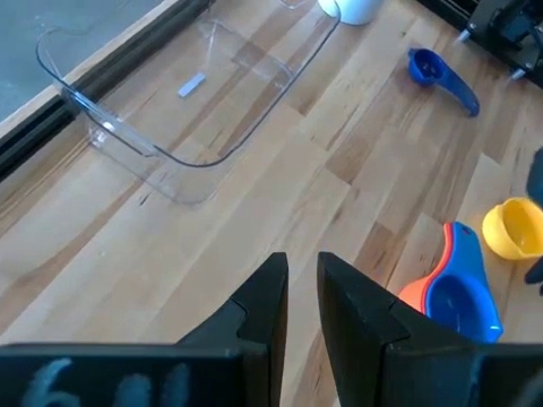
quick check: the yellow cup near 517,227 left or right of the tool tip
Reply in plain English.
=> In the photo, the yellow cup near 517,227 is found to the right of the gripper.
